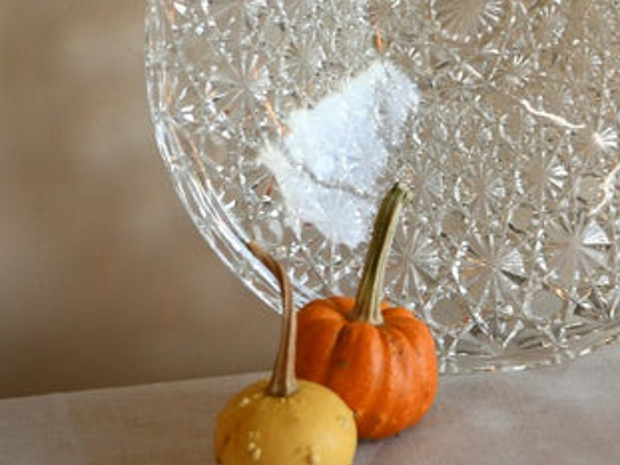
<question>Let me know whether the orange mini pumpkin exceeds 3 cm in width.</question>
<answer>yes</answer>
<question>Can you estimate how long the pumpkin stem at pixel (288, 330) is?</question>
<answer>approx. 7.0 cm</answer>
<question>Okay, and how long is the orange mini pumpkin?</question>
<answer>approx. 11.3 cm</answer>
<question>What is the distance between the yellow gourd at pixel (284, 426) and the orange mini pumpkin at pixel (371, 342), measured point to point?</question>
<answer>approx. 6.7 cm</answer>
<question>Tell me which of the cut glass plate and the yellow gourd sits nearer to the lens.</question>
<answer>the yellow gourd</answer>
